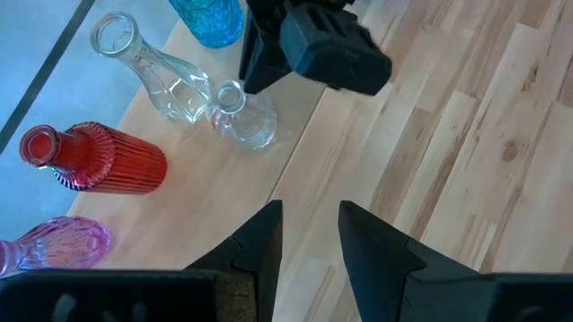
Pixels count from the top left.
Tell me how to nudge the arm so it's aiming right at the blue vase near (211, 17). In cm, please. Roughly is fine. left by 9 cm and up by 9 cm
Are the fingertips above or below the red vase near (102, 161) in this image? below
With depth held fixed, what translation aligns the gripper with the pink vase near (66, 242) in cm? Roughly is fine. left by 21 cm and down by 10 cm
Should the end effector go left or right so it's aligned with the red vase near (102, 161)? left
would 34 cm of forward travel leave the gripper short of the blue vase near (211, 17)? nope
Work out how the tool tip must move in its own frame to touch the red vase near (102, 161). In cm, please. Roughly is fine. left by 16 cm, down by 2 cm and forward by 12 cm
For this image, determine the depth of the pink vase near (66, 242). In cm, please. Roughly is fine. about 26 cm
